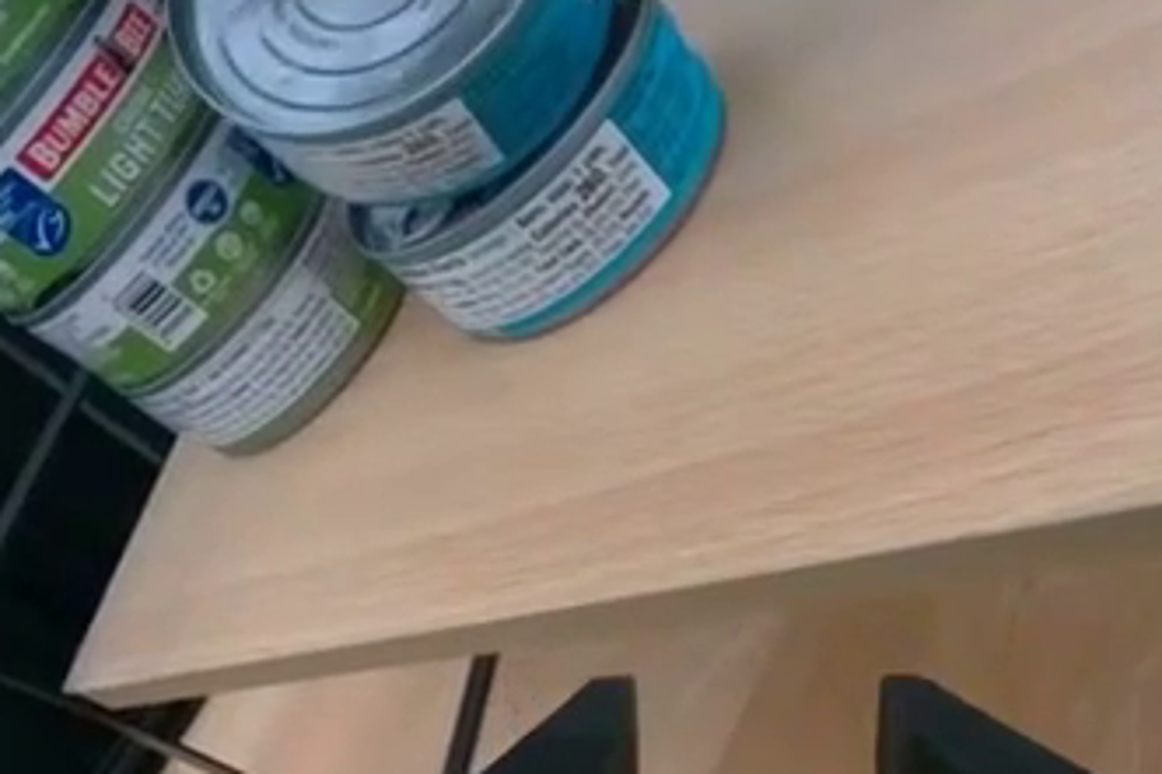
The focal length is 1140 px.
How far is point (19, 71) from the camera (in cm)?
23.1
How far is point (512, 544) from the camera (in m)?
0.221
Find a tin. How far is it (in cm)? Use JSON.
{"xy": [523, 250], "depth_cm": 21.9}
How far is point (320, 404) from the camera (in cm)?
29.6
